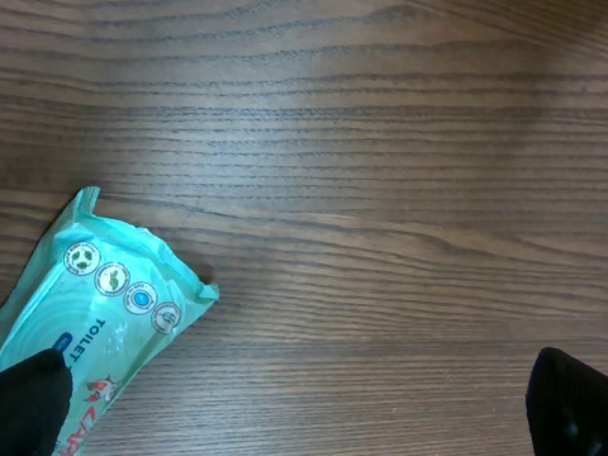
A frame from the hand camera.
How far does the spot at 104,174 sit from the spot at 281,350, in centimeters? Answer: 13.1 centimeters
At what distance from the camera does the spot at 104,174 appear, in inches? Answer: 7.2 inches
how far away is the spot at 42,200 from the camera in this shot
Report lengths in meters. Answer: 0.174 meters
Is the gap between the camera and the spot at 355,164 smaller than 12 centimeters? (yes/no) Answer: no
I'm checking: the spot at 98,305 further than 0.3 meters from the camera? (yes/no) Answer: no
